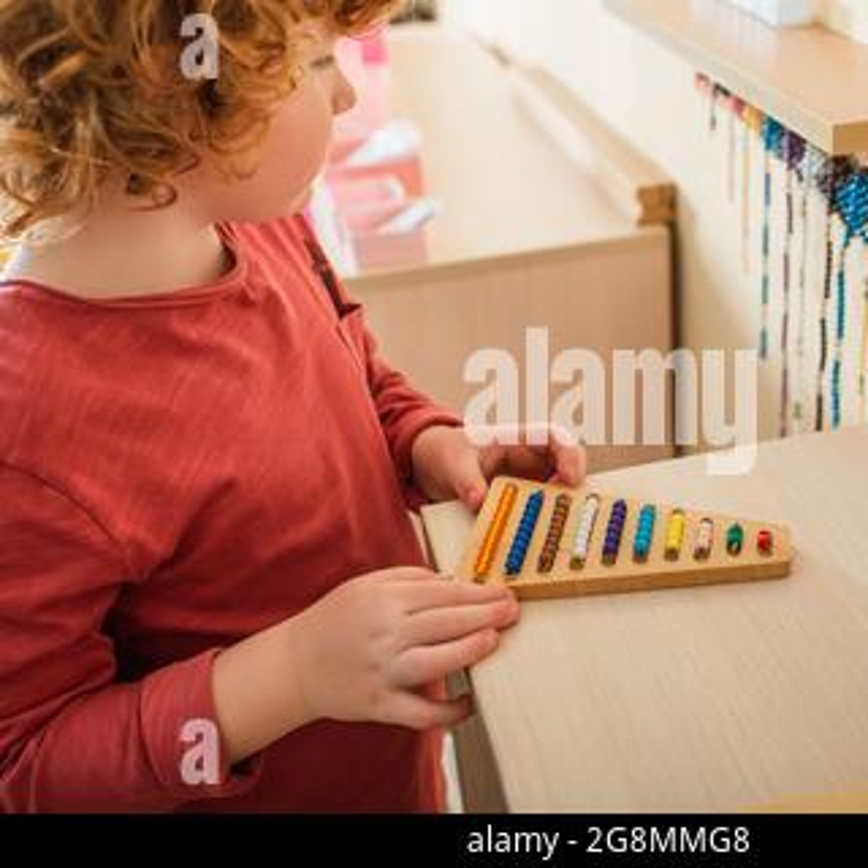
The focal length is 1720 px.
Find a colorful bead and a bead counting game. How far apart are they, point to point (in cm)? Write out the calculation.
Colorful bead: pixel (495, 530), depth ~ 87.9 cm
Bead counting game: pixel (611, 543), depth ~ 85.7 cm
Gap across the image ~ 6.0 cm
Depth gap = 87.9 - 85.7 = 2.2 cm
Straight-line distance = sqrt(gap across the image**2 + depth gap**2) = sqrt(6.0**2 + 2.2**2) = 6.4 cm
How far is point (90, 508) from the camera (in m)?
0.822
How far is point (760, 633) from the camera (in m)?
0.818
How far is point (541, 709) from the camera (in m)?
0.778
